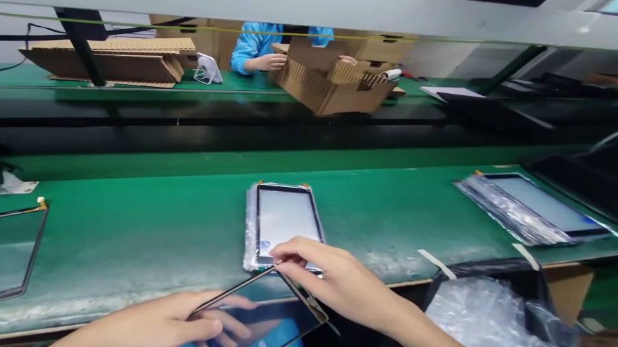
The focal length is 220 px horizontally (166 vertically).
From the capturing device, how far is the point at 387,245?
0.548 metres

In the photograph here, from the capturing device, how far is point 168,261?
0.345 m

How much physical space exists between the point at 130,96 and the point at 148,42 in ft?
1.020

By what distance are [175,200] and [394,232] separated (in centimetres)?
49.2

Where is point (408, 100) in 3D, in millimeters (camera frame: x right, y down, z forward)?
(510, -533, 1400)

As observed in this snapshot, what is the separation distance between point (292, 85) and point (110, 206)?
96.6cm

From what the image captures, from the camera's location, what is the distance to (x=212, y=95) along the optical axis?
99.3 centimetres

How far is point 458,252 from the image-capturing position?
1.995ft

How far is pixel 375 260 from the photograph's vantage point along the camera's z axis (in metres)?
0.511

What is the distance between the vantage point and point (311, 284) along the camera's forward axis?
0.778 ft

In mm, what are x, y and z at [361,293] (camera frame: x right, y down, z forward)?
(40, 138, 231)

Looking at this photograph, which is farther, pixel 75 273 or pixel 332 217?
pixel 332 217

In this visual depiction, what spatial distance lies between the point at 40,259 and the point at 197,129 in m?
1.096

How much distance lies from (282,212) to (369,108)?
81.6 cm

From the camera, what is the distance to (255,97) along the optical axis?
1.079 meters

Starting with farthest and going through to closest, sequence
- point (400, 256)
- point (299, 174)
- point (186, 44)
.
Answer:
point (186, 44) > point (299, 174) > point (400, 256)

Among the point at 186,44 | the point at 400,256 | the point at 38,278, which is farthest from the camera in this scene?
the point at 186,44

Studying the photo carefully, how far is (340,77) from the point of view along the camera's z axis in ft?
3.583

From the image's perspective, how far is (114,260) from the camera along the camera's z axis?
31.3cm

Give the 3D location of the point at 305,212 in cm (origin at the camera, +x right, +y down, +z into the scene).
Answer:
(-1.1, 10.4, 47.5)

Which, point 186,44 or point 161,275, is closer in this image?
point 161,275

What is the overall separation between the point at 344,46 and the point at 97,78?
1.286m
